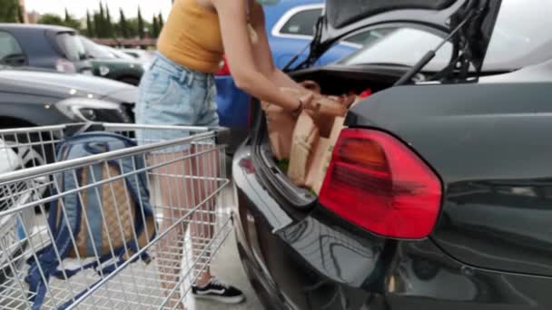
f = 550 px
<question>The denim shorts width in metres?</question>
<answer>0.38</answer>
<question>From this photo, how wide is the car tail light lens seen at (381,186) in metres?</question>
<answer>0.35</answer>
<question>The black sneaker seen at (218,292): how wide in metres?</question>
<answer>0.09</answer>
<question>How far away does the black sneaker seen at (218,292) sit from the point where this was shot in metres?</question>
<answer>2.59</answer>
